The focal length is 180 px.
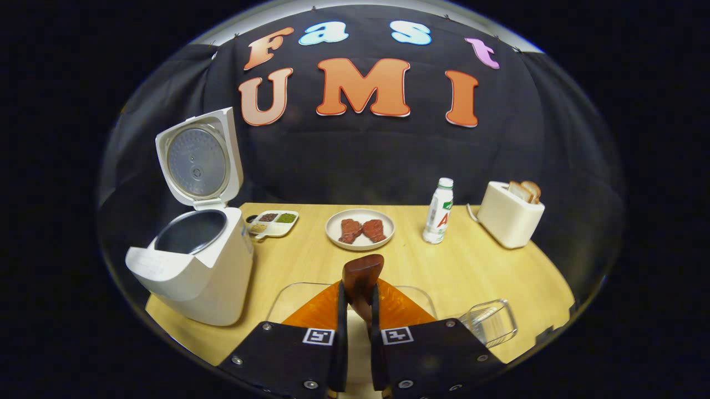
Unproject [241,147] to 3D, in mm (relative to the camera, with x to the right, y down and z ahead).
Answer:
(-592, -328, 726)

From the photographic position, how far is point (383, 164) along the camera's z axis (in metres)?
0.72

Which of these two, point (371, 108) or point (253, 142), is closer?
point (371, 108)

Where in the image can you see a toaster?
(510, 213)

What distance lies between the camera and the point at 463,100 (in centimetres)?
53.2

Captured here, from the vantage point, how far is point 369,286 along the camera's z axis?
0.12 m

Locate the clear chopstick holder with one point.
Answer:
[491,324]

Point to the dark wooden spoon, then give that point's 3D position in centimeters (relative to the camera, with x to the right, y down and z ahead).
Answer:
(363,271), at (0.5, 5.2, 11.1)

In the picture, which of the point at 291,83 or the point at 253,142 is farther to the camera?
the point at 253,142

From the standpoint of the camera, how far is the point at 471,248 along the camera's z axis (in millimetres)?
413

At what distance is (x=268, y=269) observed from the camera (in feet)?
1.22

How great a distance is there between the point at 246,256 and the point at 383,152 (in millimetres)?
633

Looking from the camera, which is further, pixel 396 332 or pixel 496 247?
pixel 496 247

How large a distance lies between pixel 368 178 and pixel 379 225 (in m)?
0.29

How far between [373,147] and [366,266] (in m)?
0.66

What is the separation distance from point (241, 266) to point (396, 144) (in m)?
0.69

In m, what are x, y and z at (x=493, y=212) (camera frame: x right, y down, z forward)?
(0.444, 0.034, 0.447)

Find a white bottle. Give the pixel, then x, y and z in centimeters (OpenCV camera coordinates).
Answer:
(440, 210), at (21.2, 2.2, 41.3)

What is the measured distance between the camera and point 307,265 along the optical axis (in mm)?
396

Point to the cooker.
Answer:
(194, 265)

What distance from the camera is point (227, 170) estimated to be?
0.32m

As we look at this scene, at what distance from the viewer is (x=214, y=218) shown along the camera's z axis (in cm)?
29.1

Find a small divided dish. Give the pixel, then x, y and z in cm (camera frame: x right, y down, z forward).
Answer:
(272, 222), at (-30.3, 7.8, 58.1)
